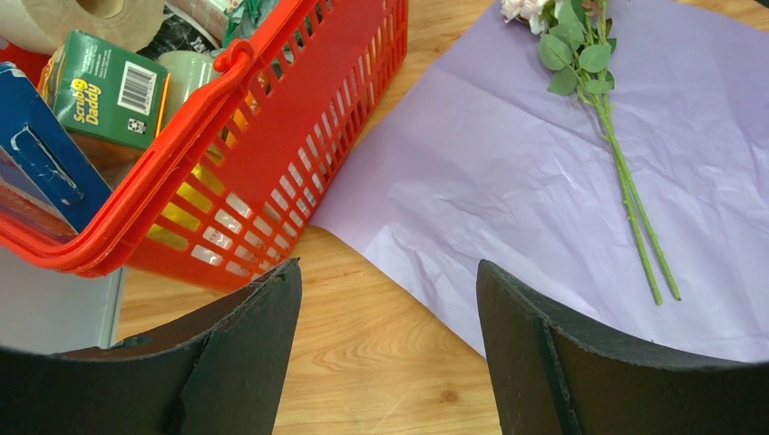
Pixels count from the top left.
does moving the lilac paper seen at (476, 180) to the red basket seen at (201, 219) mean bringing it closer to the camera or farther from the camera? Closer.
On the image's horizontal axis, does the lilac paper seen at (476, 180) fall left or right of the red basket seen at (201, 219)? Right.
